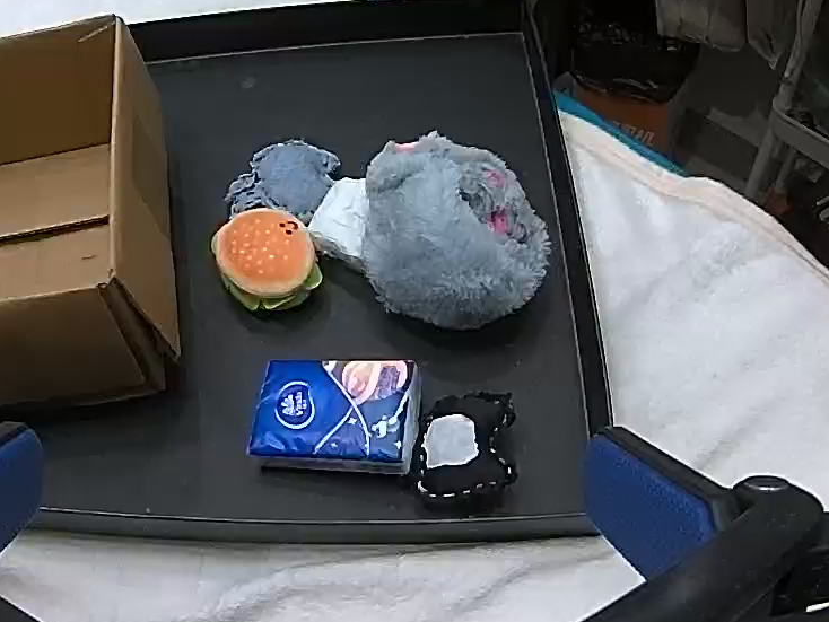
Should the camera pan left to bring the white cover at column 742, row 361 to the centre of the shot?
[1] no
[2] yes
[1]
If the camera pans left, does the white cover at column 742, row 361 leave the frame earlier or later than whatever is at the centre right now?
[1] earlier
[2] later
[1]
